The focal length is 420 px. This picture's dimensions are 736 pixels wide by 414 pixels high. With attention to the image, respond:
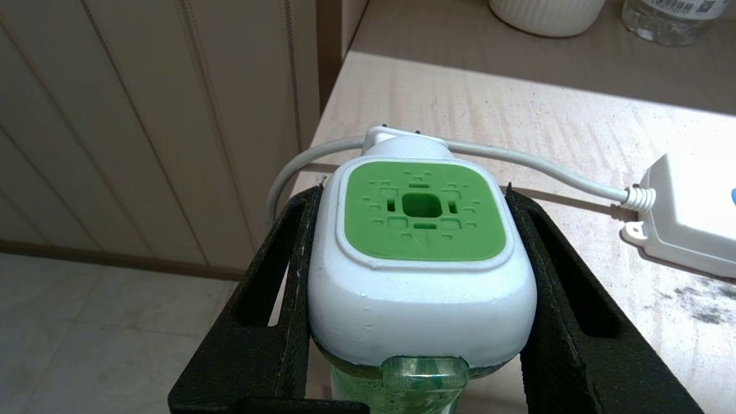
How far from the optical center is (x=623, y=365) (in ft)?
0.241

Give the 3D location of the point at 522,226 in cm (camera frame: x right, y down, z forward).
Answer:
(4.0, 0.5, 10.7)

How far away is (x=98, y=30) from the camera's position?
0.529m

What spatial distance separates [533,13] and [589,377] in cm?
31.7

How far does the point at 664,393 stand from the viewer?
0.069 m

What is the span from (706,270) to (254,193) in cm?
66.5

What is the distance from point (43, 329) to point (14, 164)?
1.265 ft

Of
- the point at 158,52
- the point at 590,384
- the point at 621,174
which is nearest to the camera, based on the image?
the point at 590,384

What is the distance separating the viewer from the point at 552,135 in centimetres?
25.7

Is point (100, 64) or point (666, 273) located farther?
point (100, 64)

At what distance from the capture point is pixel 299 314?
8.8 centimetres

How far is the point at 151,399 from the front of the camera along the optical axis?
836 millimetres

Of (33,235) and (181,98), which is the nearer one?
(181,98)

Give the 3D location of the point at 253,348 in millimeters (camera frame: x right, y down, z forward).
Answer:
(-21, 27, 78)

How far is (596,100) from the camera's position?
11.13 inches

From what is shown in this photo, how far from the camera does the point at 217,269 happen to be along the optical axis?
988 mm

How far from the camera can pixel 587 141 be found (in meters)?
0.256

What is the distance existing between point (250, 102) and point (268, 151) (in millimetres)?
92

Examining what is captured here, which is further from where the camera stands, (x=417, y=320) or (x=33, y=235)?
(x=33, y=235)

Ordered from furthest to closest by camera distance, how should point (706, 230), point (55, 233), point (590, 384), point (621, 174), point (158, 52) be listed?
1. point (55, 233)
2. point (158, 52)
3. point (621, 174)
4. point (706, 230)
5. point (590, 384)

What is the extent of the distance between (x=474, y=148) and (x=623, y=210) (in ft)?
0.284

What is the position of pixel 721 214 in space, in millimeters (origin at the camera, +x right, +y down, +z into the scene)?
(162, 3, 185)

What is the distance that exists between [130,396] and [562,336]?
988 mm
